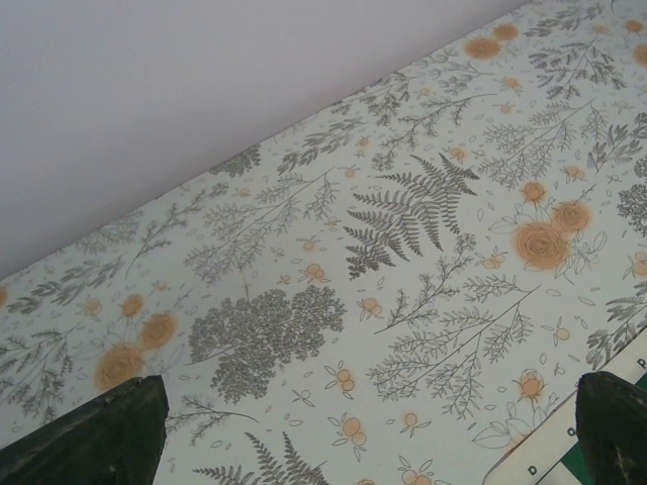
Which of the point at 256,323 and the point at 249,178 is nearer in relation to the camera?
the point at 256,323

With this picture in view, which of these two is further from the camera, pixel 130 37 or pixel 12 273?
pixel 12 273

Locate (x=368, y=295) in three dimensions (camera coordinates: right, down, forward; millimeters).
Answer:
(38, 44, 362)

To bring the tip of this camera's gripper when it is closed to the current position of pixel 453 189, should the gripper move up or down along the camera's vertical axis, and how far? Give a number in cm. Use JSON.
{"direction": "up", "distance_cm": 8.4}

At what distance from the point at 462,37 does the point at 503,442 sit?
44.1 cm

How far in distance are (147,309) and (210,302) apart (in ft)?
0.189

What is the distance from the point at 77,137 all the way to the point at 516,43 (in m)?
0.464

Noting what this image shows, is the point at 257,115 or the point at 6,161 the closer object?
the point at 6,161

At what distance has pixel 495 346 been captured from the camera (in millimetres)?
321

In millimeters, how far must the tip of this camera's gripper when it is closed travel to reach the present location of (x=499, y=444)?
245

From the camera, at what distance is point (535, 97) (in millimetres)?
440

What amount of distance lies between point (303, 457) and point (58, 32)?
343 mm

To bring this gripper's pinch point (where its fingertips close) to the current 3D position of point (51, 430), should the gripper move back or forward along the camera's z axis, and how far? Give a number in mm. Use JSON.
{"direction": "back", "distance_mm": 23}

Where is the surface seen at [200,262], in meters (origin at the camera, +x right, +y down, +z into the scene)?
(-0.111, 0.018, 0.410)

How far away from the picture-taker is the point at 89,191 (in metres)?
0.430

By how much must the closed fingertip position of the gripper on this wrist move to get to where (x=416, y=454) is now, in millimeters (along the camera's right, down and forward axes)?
(54, 111, 200)

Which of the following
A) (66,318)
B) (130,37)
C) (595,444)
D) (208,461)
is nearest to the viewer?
(595,444)

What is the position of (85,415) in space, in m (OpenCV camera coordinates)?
(-0.040, 0.029, 0.077)

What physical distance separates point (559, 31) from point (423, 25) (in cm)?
16.4

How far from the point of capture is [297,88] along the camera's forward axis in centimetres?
46.0

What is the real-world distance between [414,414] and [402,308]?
82 mm

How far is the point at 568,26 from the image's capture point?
48.6 cm

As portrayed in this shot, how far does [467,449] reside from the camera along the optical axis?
0.951 feet

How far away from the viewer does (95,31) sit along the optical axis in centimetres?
32.9

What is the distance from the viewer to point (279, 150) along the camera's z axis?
0.463 m

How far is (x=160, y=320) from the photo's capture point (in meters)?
0.386

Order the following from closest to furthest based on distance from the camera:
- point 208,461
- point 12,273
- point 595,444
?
point 595,444 < point 208,461 < point 12,273
